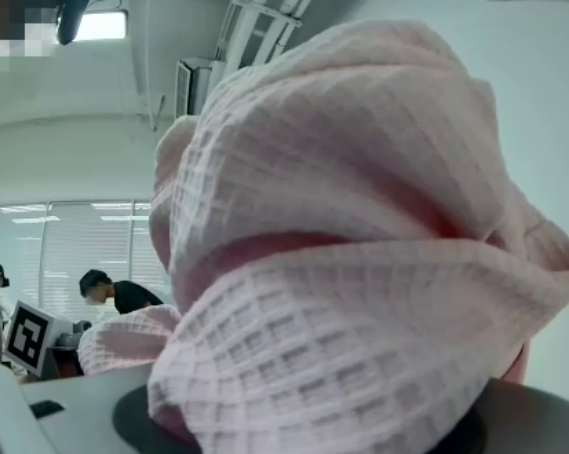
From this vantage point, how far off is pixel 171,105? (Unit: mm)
It's about 2049 mm away.
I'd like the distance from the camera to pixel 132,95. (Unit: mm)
1838 mm or so.
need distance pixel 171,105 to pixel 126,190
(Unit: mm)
They're about 1065 mm apart.
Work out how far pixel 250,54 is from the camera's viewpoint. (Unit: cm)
It's about 117.3 cm away.
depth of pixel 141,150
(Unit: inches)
83.8 in.
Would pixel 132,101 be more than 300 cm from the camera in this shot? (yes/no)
No.
